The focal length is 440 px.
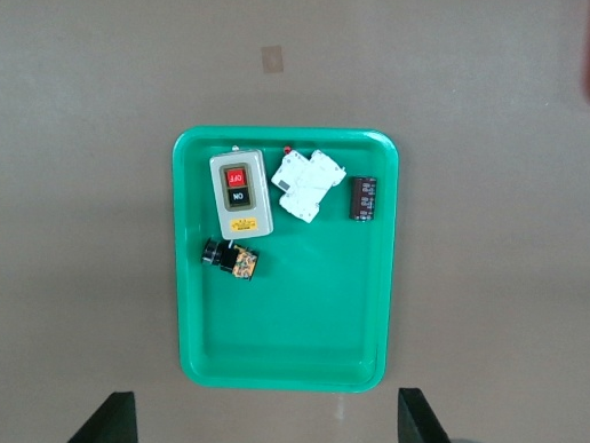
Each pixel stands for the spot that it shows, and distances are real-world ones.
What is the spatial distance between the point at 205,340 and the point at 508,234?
1.360ft

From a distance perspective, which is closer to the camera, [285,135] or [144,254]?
[285,135]

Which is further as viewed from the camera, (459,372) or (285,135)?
(459,372)

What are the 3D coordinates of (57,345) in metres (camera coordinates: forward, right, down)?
(0.604, -0.327, 0.170)

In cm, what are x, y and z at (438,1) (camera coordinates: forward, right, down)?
(50.2, 16.2, -24.8)

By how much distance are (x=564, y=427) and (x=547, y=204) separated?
315mm

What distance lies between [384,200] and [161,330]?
340 mm

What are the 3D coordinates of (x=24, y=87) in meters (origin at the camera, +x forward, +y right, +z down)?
(0.540, -0.330, -0.163)

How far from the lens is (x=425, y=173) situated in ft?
1.769

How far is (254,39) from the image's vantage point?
518 mm

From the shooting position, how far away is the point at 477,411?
1.959 ft

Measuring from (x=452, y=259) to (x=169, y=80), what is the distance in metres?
0.410

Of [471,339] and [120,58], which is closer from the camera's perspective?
[120,58]

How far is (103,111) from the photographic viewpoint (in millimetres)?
542

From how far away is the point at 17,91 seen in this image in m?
0.542

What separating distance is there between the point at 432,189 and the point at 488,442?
36.7 cm

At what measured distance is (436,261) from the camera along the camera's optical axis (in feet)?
1.835

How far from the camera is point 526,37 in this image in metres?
0.505

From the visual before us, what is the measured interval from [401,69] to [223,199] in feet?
0.840

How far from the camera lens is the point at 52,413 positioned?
626mm

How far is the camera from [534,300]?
56.3 centimetres
